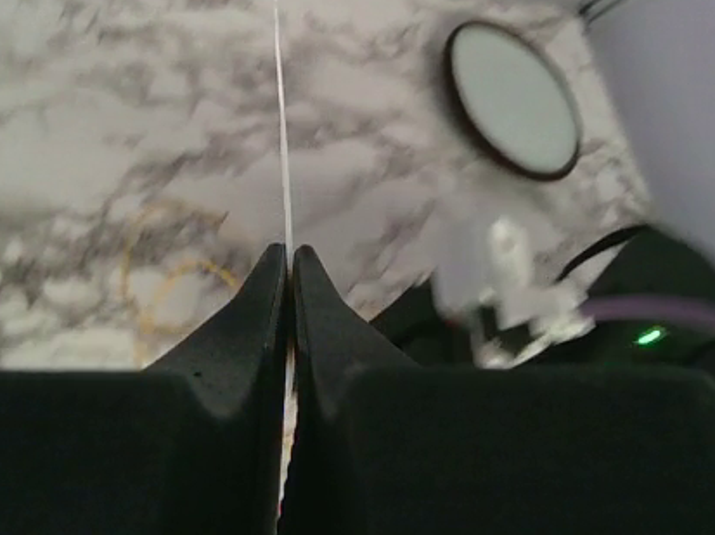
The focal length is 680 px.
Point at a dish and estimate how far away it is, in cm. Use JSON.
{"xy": [513, 99], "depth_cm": 76.2}
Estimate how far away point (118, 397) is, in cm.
3.3
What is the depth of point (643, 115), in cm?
95.1
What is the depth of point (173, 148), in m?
0.55
